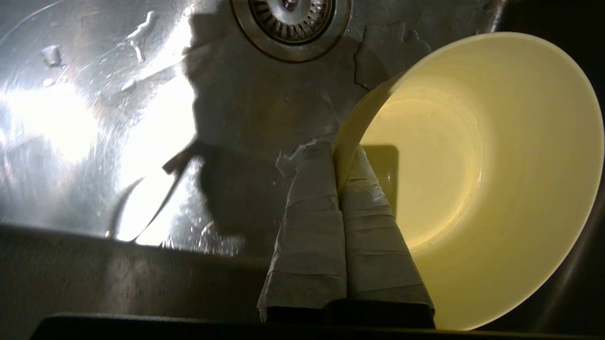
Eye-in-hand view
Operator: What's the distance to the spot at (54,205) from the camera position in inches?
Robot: around 10 in
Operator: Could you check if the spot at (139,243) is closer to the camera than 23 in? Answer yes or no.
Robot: yes
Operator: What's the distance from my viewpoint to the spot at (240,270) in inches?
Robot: around 12 in
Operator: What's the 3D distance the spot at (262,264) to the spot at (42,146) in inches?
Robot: around 9 in
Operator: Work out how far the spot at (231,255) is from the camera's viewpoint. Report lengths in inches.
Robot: around 12 in
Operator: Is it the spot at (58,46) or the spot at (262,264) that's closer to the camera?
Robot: the spot at (58,46)
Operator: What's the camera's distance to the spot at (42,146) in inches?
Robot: around 10 in
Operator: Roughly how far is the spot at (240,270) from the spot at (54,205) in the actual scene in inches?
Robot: around 7 in
